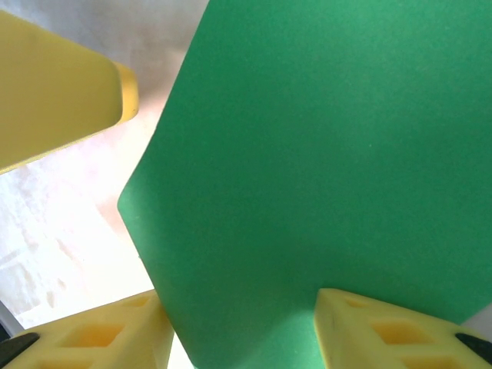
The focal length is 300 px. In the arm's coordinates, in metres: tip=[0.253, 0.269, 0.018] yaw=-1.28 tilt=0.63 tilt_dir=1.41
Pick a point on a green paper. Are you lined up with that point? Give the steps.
Green paper: at (317, 157)
Spot straight below the gripper: (248, 301)
Gap right in the image ~ 0.020 m
Gap up in the image ~ 0.044 m
Image right, in the arm's axes = (cos(yaw), sin(yaw)) = (cos(-1.28), sin(-1.28)) = (0.287, -0.958)
Image up, in the arm's axes = (-sin(yaw), cos(yaw)) = (0.958, 0.287)
Move = gap right * image right + gap up * image up = 0.020 * (0.287, -0.958) + 0.044 * (0.958, 0.287) = (0.048, -0.007) m
Target = tip + move = (0.253, 0.269) + (0.048, -0.007) = (0.301, 0.262) m
Length of the move = sqrt(0.048**2 + (-0.007)**2) = 0.049 m
Lined up (within 0.02 m)? 0.049 >= 0.02, so no
